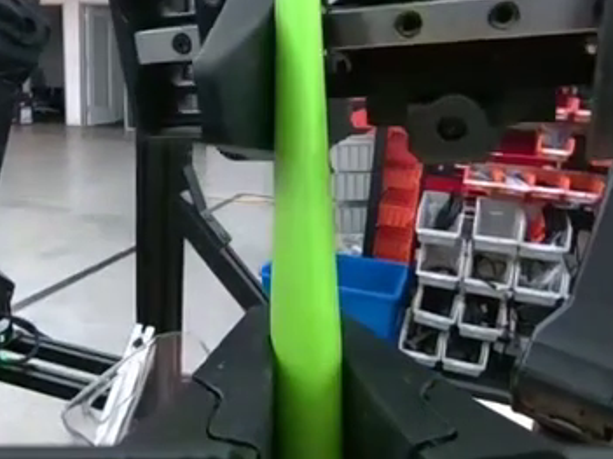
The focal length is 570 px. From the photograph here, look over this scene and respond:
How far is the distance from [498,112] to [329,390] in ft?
0.317

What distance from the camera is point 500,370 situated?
87.51 inches

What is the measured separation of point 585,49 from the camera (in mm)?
134

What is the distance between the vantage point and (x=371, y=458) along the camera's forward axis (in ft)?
0.235

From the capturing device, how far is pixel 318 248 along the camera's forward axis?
86 mm

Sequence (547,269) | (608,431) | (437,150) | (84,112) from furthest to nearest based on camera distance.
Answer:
(84,112) → (547,269) → (608,431) → (437,150)

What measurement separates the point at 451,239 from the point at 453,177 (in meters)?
0.296

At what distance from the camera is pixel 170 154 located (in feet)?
1.527

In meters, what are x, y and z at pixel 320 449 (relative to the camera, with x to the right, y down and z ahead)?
(0.002, 0.031, 0.078)

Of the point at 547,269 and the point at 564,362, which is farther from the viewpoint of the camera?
the point at 547,269

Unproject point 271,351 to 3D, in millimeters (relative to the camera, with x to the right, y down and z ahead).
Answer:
(-5, 18, 83)

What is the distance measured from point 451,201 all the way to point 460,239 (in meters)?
0.193

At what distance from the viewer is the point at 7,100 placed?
0.599 meters

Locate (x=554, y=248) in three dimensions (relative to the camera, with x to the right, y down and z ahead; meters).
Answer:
(0.822, 0.065, 1.991)

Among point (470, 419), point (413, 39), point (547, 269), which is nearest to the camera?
point (470, 419)

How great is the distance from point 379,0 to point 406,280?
7.169 feet

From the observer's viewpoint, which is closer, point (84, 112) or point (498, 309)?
point (498, 309)

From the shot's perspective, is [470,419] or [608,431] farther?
[608,431]

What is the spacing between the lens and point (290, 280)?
8.5 centimetres

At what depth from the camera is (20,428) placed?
179.6 centimetres

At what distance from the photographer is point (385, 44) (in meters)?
0.137

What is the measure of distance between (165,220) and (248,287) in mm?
94

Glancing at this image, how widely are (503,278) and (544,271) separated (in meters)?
0.134
